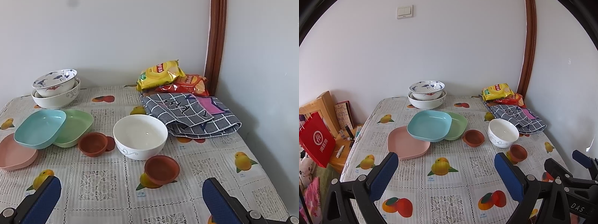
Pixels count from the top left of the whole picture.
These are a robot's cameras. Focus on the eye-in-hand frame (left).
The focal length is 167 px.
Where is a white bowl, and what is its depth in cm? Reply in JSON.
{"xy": [140, 135], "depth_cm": 41.1}
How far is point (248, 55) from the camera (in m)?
0.459
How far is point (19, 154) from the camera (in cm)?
37.7
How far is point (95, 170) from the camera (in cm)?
35.7
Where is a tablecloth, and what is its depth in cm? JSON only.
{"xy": [123, 219], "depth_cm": 26.8}
